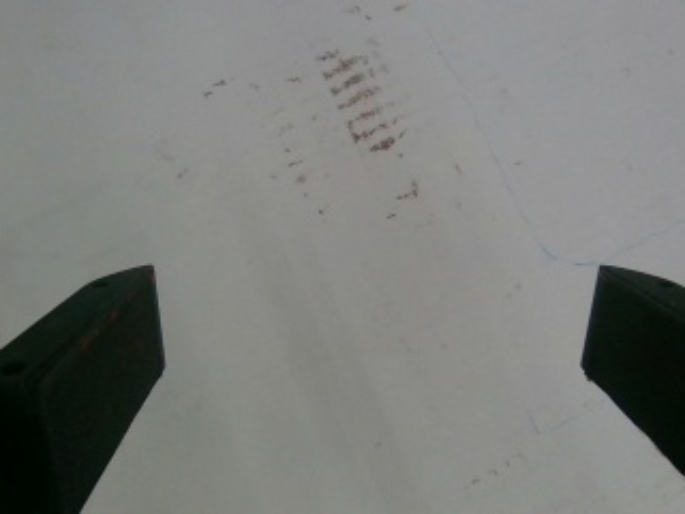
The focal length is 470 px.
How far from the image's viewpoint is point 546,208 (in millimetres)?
290

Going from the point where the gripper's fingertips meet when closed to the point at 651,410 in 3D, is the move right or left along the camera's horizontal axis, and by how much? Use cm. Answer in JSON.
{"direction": "right", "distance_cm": 4.7}

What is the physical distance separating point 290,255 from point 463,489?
160 mm

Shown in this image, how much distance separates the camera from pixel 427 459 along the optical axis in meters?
0.256

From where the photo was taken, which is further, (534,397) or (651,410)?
(534,397)

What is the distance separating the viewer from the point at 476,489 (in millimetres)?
257

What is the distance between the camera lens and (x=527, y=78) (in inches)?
11.94

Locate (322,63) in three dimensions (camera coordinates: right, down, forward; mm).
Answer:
(-13, -120, 287)

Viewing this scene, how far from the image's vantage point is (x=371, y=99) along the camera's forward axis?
287 millimetres

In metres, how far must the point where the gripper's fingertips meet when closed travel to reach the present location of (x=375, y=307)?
0.156

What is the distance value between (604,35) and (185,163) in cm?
28.8

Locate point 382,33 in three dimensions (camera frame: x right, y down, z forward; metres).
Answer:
(0.025, -0.142, 0.296)

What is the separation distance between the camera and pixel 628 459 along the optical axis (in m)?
0.270

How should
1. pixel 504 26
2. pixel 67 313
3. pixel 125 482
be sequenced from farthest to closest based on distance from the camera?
pixel 504 26 → pixel 125 482 → pixel 67 313

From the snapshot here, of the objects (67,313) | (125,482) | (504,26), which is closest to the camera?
(67,313)

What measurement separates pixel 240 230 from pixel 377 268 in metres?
0.082

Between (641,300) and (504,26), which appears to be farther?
(504,26)

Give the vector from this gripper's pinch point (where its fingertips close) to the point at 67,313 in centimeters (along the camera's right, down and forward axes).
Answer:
(-4.8, 0.2, -4.2)

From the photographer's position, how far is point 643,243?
29.4cm

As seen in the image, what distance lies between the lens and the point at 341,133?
0.923 ft

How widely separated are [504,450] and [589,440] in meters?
0.052

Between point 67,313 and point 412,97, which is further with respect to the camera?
point 412,97

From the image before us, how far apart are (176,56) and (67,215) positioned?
0.373 ft

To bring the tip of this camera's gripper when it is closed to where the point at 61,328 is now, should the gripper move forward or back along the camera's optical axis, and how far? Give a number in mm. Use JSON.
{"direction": "back", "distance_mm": 46}

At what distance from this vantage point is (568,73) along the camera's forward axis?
0.308 metres

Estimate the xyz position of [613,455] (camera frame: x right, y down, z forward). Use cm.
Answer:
(15.5, 11.3, 26.9)

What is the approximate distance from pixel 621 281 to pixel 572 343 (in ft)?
0.710
